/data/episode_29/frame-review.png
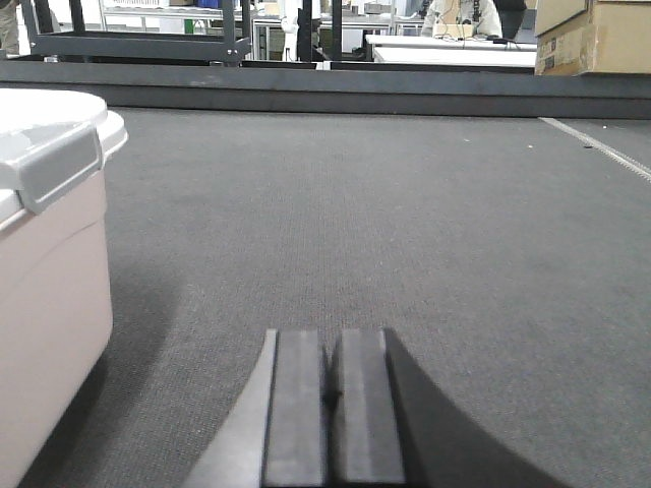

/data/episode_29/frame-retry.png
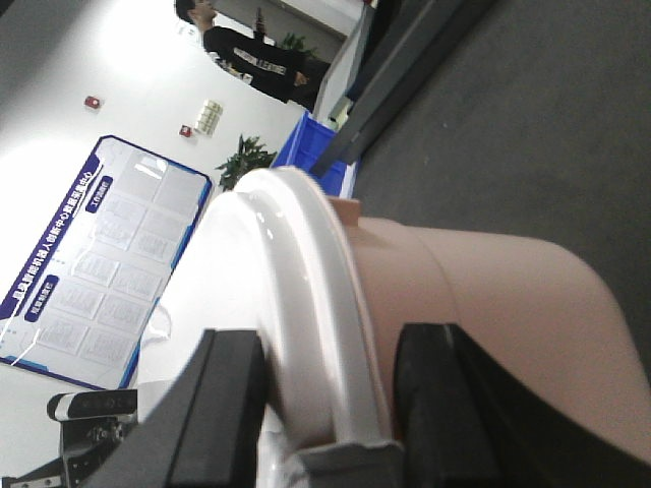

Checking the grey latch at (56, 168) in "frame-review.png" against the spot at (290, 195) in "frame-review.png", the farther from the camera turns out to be the spot at (290, 195) in "frame-review.png".
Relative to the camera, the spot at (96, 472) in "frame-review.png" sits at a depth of 24.6 cm.
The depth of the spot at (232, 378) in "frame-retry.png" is 9.5 cm.
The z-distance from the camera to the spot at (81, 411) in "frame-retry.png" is 41.9 cm.
